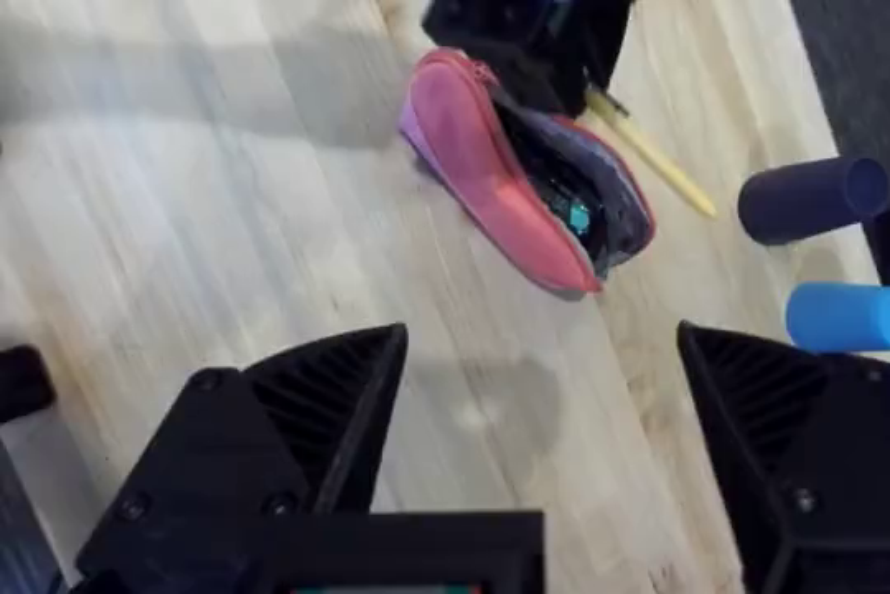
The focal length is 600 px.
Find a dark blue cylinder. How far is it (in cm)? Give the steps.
Pixel: (803, 198)
Edge pixels: (741, 215), (886, 179)
Apparent size = √((886 − 741)² + (215 − 179)²) = 149 px
Actual size ≈ 12.9 cm
Depth = focal length × actual size ÷ apparent size = 600 × 12.9 ÷ 149 = 51.9 cm
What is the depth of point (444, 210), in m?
0.51
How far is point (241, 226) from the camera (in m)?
0.47
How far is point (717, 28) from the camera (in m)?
0.60
